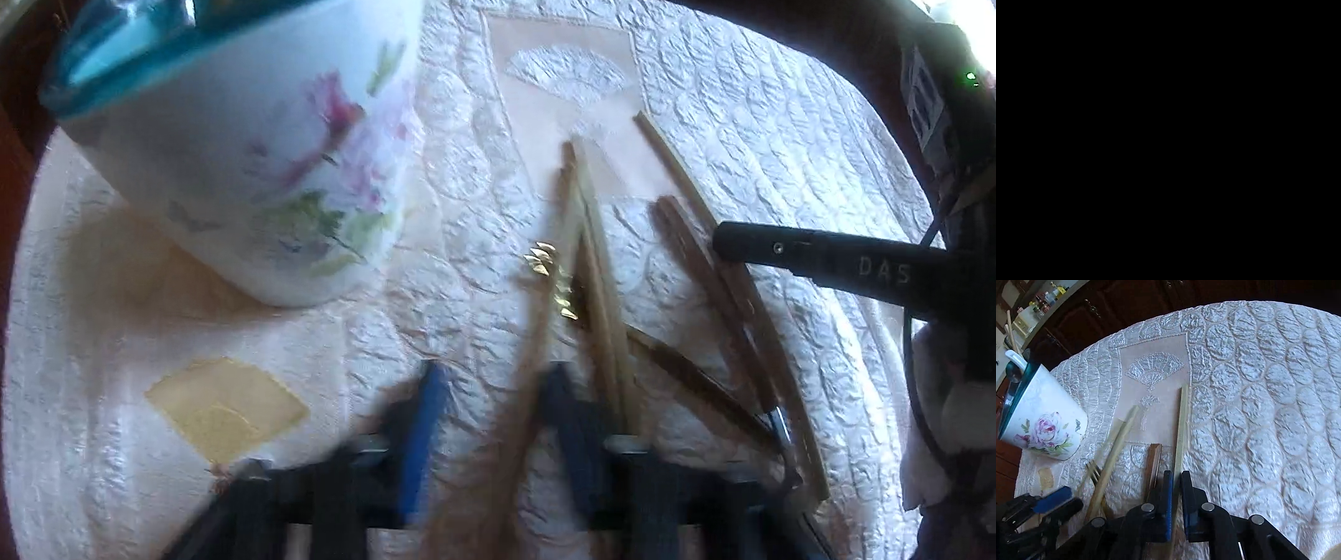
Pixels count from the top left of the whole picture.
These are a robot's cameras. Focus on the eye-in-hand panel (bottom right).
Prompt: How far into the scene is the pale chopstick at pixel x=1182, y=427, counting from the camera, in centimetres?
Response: 14.3 centimetres.

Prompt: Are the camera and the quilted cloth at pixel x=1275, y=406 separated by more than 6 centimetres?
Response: Yes.

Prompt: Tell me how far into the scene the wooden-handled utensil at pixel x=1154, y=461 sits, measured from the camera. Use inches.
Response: 5.4 inches.

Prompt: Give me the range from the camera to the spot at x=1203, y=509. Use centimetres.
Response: 7.1 centimetres.

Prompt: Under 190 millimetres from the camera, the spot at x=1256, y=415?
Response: Yes.

